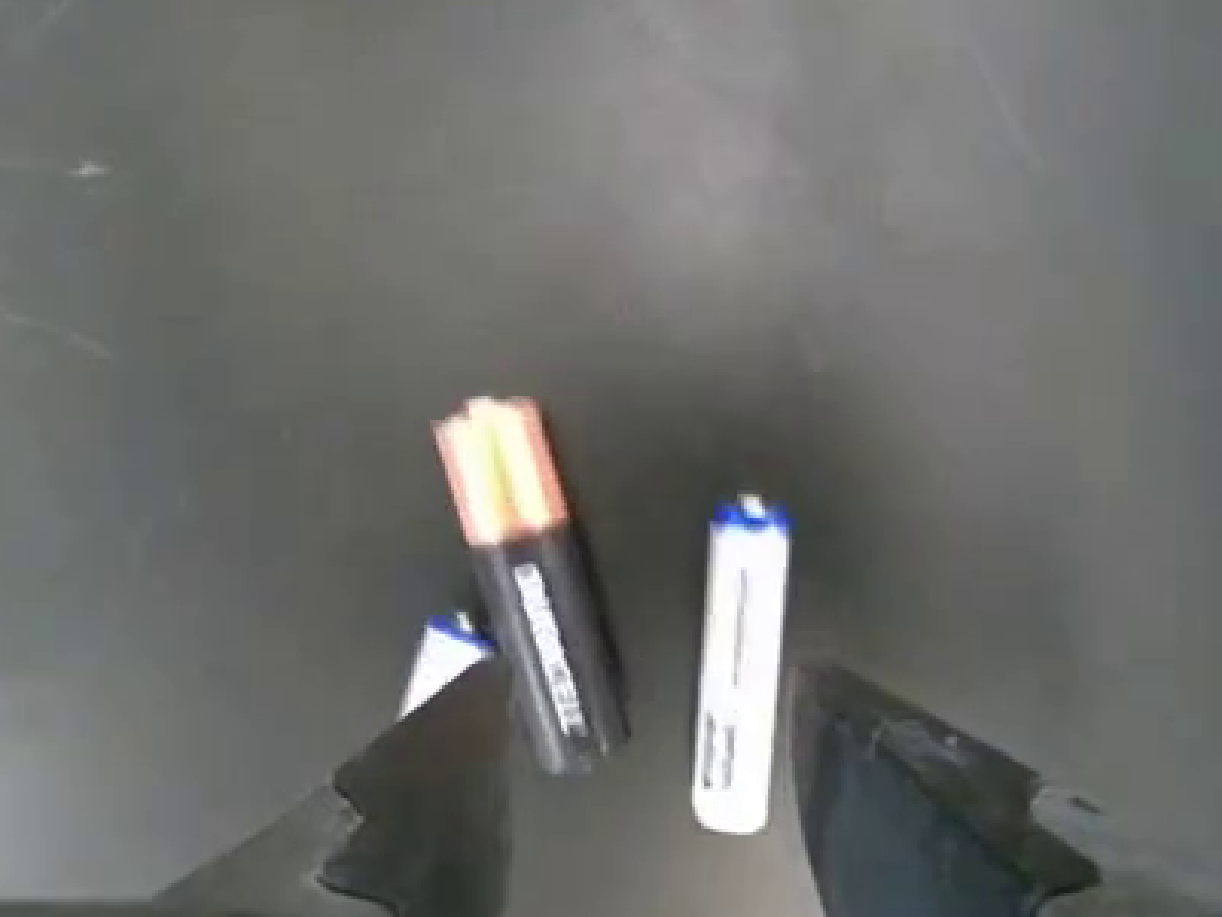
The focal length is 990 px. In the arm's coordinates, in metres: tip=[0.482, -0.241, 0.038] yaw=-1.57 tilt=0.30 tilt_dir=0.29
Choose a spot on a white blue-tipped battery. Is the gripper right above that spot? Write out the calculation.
White blue-tipped battery: pixel (742, 708)
Going straight down, the gripper lands at: (644, 651)
Offset right in the image ≈ 0.013 m
Offset up in the image ≈ -0.006 m
Image right, in the arm's axes = (cos(yaw), sin(yaw)) = (cos(-1.57), sin(-1.57)) = (0.001, -1.000)
Image up, in the arm's axes = (-sin(yaw), cos(yaw)) = (1.000, 0.001)
Move = offset right * image right + offset up * image up = 0.013 * (0.001, -1.000) + (-0.006) * (1.000, 0.001) = (-0.006, -0.013) m
Target = tip + move = (0.482, -0.241) + (-0.006, -0.013) = (0.476, -0.254) m
Distance to move = sqrt((-0.006)^2 + (-0.013)^2) = 0.014 m
Lined up (within 0.02 m)? 0.014 < 0.02, so yes
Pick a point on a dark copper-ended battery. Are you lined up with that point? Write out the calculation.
Dark copper-ended battery: pixel (534, 629)
Going straight down, the gripper lands at: (644, 651)
Offset right in the image ≈ -0.014 m
Offset up in the image ≈ 0.004 m
Image right, in the arm's axes = (cos(yaw), sin(yaw)) = (cos(-1.57), sin(-1.57)) = (0.001, -1.000)
Image up, in the arm's axes = (-sin(yaw), cos(yaw)) = (1.000, 0.001)
Move = offset right * image right + offset up * image up = -0.014 * (0.001, -1.000) + 0.004 * (1.000, 0.001) = (0.004, 0.014) m
Target = tip + move = (0.482, -0.241) + (0.004, 0.014) = (0.486, -0.227) m
Distance to move = sqrt(0.004^2 + 0.014^2) = 0.015 m
Lined up (within 0.02 m)? 0.015 < 0.02, so yes
